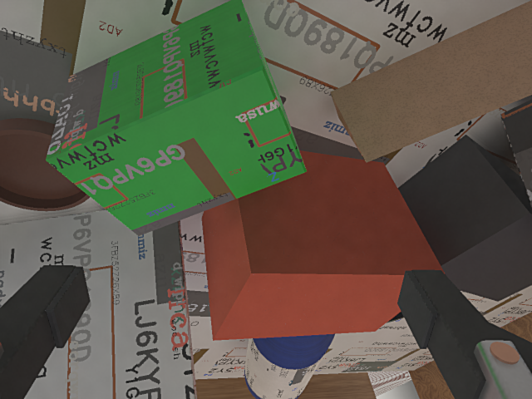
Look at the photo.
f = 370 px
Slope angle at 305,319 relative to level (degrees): 0°
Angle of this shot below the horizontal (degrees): 39°
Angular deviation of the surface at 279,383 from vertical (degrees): 70°
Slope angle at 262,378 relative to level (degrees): 47°
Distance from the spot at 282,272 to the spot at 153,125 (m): 0.07 meters
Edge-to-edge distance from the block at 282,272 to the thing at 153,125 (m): 0.01 meters
